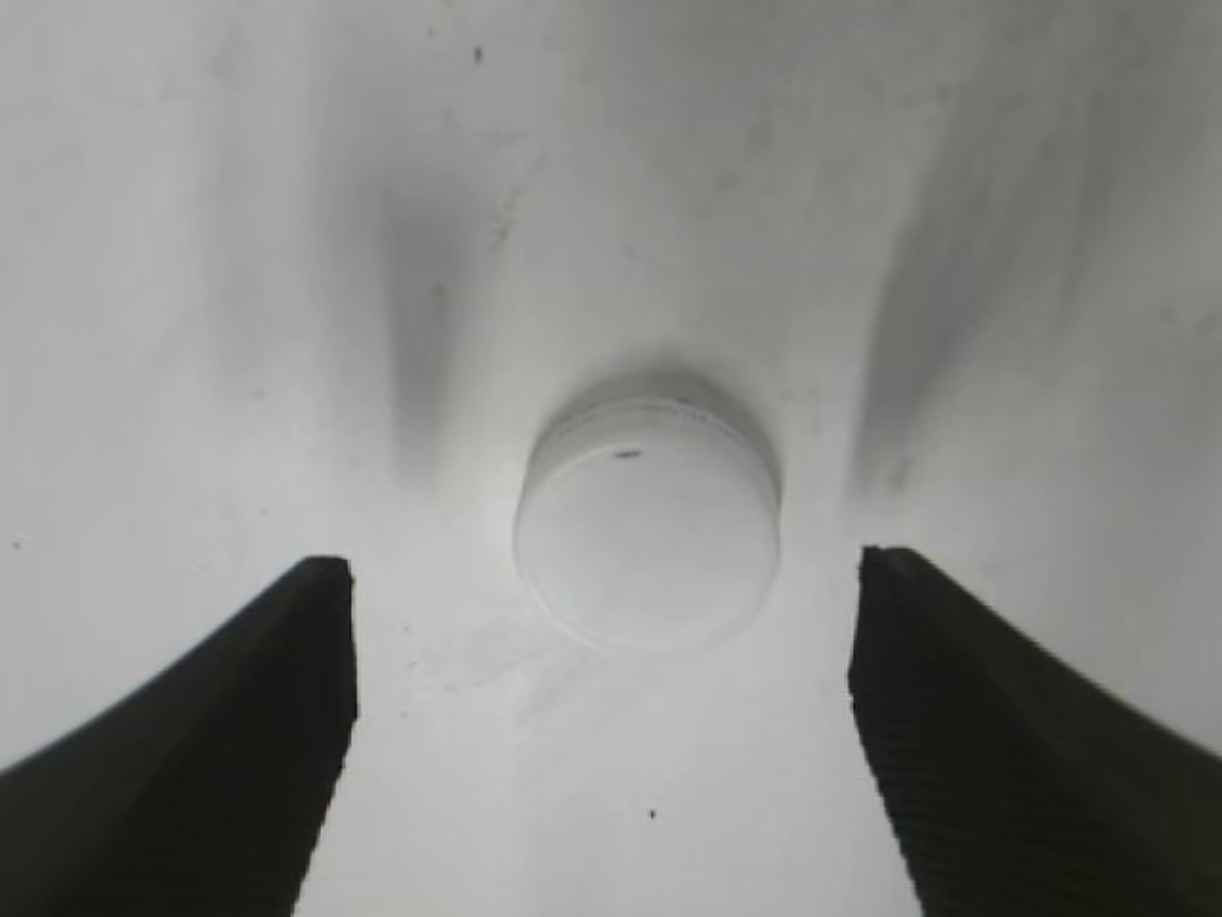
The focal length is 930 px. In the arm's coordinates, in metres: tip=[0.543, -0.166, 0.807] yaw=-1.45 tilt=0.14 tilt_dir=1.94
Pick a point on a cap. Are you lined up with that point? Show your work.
Cap: at (648, 518)
Going straight down, the gripper lands at: (621, 541)
Error right in the image: about 0.003 m
Error up in the image: about 0.004 m
Image right, in the arm's axes = (cos(yaw), sin(yaw)) = (cos(-1.45), sin(-1.45)) = (0.121, -0.993)
Image up, in the arm's axes = (-sin(yaw), cos(yaw)) = (0.993, 0.121)
Move = error right * image right + error up * image up = 0.003 * (0.121, -0.993) + 0.004 * (0.993, 0.121) = (0.004, -0.002) m
New position = tip + move = (0.543, -0.166) + (0.004, -0.002) = (0.547, -0.168) m
Length of the move = sqrt(0.004^2 + (-0.002)^2) = 0.004 m
Lined up (within 0.02 m)? 0.004 < 0.02, so yes
